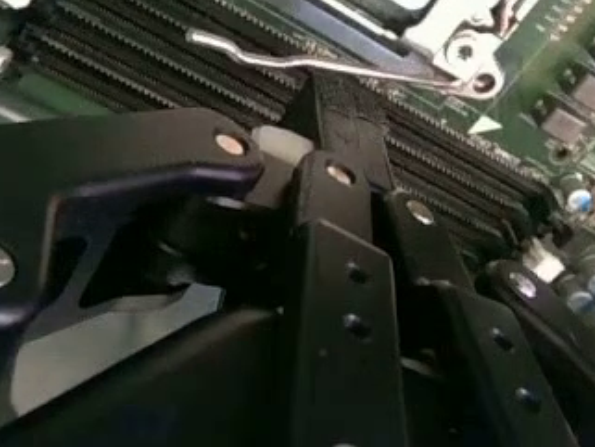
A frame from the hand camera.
Please compare the thin silver lever seen at <215, 41> and point <506, 164> and say which is nearer to the camera. Answer in a sentence.
Answer:
The nearer to the camera, of the thin silver lever seen at <215, 41> and point <506, 164>, is the thin silver lever seen at <215, 41>.
Point <429, 160> is how far from the camera (mm)? Tell me briefly.
Answer:
Measured from the camera, point <429, 160> is 194 millimeters away.
the depth at point <164, 41> (mm)? Tell me briefly.
Answer:
Point <164, 41> appears at a camera distance of 169 millimeters.
Give me the depth of point <123, 119>. I need it in mm. Tell me briefly.
Answer:
Point <123, 119> lies at roughly 101 millimeters from the camera.
Check if point <284, 212> is closer to camera than point <169, 102>.
Answer:
yes
